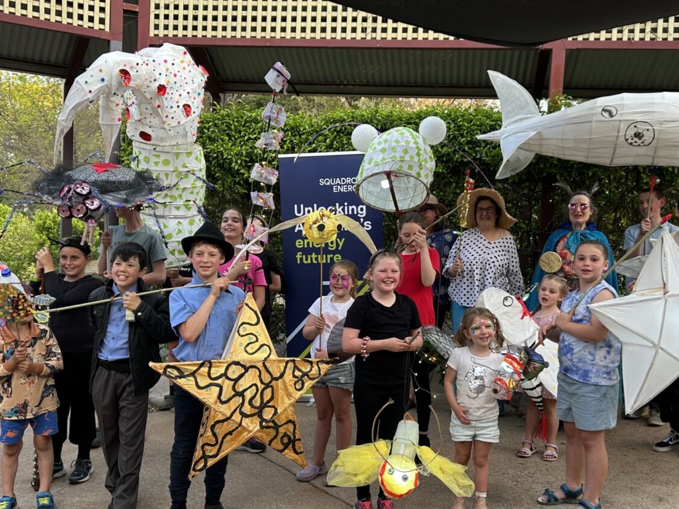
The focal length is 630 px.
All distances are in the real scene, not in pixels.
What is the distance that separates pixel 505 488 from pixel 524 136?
2.31 m

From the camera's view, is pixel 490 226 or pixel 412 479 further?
pixel 490 226

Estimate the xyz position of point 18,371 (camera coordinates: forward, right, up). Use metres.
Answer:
(3.43, -1.70, -0.62)

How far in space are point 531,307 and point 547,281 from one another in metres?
0.87

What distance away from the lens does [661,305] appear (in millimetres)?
2982

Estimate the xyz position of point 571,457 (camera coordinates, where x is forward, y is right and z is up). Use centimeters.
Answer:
(338, 126, -111)

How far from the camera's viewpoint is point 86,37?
28.0 feet

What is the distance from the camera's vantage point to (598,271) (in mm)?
3177

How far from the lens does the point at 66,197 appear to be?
3.89 meters

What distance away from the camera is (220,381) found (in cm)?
304

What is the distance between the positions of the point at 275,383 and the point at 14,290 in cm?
144

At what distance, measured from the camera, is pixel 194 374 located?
3002 millimetres

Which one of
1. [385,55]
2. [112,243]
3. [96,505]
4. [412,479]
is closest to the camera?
[412,479]

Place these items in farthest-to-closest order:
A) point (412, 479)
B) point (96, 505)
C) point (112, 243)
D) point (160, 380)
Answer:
point (160, 380), point (112, 243), point (96, 505), point (412, 479)

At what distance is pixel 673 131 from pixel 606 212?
5.39ft

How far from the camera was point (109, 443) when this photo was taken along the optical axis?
3465 millimetres

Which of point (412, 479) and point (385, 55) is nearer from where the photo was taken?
point (412, 479)

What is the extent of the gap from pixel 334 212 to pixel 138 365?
242 centimetres

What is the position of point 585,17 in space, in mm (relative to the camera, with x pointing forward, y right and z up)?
(3552, 1408, 1358)

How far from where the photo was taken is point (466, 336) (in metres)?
3.38

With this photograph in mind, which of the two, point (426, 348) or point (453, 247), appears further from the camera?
point (453, 247)

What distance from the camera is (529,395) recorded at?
406 cm

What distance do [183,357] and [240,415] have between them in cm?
50
